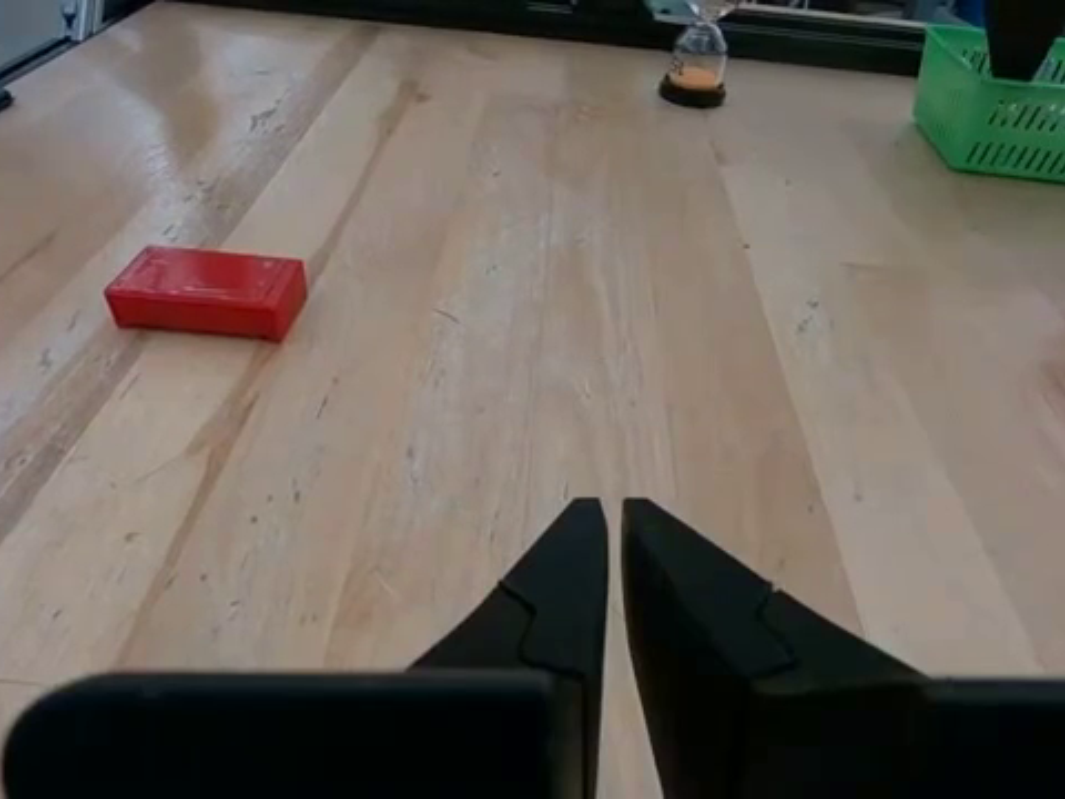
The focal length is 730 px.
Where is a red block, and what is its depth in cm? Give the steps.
Pixel: (185, 289)
Edges: (112, 282), (302, 301)
Apparent size = √((302 - 112)² + (301 - 282)²) = 191 px
Real size ≈ 6.6 cm
Distance = focal length · real size / apparent size = 730 · 6.6 / 191 = 25.2 cm
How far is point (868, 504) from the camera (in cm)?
23.1
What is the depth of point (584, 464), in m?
0.234
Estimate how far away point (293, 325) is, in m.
0.276
